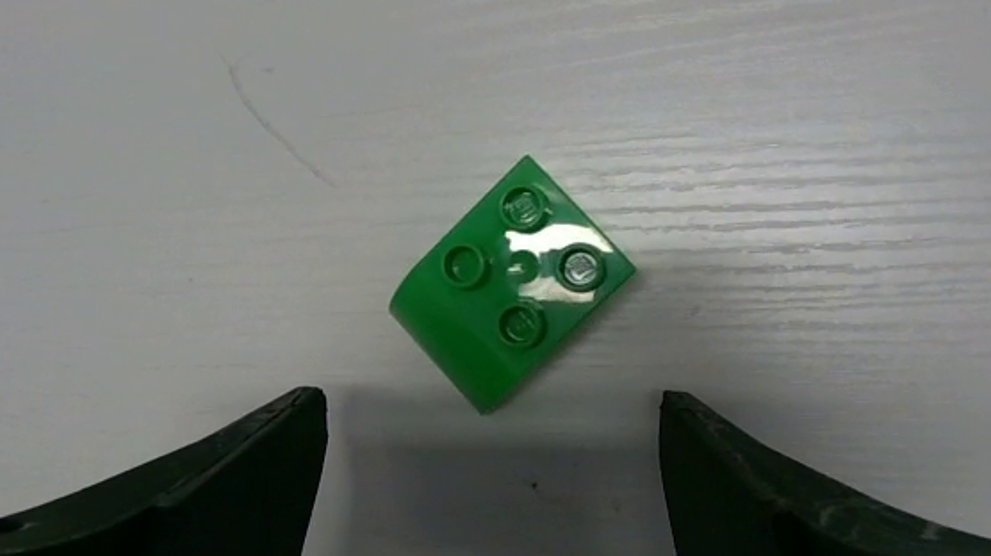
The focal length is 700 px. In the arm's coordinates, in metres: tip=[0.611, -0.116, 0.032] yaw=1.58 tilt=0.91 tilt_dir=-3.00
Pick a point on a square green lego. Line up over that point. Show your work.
Square green lego: at (521, 271)
Where the gripper would land: (489, 406)
Error right in the image: about 0.007 m
Error up in the image: about 0.029 m
Image right, in the arm's axes = (cos(yaw), sin(yaw)) = (cos(1.58), sin(1.58)) = (-0.009, 1.000)
Image up, in the arm's axes = (-sin(yaw), cos(yaw)) = (-1.000, -0.009)
Move = error right * image right + error up * image up = 0.007 * (-0.009, 1.000) + 0.029 * (-1.000, -0.009) = (-0.029, 0.007) m
New position = tip + move = (0.611, -0.116) + (-0.029, 0.007) = (0.582, -0.109) m
Length of the move = sqrt((-0.029)^2 + 0.007^2) = 0.030 m
Lined up before the move (within 0.02 m)? 0.030 >= 0.02, so no
